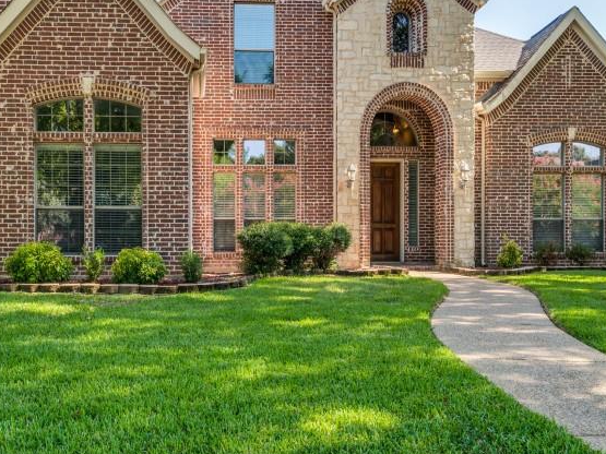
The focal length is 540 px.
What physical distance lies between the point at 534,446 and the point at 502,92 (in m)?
12.7

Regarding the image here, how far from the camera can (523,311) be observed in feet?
27.3

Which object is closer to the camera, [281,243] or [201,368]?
[201,368]

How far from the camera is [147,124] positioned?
9.82 metres

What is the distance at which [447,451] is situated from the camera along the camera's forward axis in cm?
329

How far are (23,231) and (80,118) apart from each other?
92.9 inches

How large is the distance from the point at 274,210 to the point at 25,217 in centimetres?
603

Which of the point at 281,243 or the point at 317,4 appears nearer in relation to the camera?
the point at 281,243

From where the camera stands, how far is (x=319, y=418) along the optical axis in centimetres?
369

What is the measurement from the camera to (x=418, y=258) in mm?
15339

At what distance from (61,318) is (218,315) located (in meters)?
1.97

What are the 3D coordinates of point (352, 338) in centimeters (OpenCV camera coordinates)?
(51, 117, 597)

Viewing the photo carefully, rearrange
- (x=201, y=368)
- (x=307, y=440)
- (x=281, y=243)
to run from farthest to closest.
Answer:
(x=281, y=243) > (x=201, y=368) > (x=307, y=440)

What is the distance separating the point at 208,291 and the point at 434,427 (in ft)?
20.5

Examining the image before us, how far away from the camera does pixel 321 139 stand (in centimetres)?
1380

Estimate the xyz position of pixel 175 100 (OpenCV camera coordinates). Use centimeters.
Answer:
(-243, -240, 984)

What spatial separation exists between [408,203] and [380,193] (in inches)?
35.8

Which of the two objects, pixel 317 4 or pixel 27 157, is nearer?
pixel 27 157

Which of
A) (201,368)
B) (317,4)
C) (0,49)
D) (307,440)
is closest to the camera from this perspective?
(307,440)

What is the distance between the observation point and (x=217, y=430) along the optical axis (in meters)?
3.45

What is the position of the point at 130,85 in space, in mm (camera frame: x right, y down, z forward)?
(-3266, -2677, 9746)

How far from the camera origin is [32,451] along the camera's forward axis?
3140mm

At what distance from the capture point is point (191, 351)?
208 inches
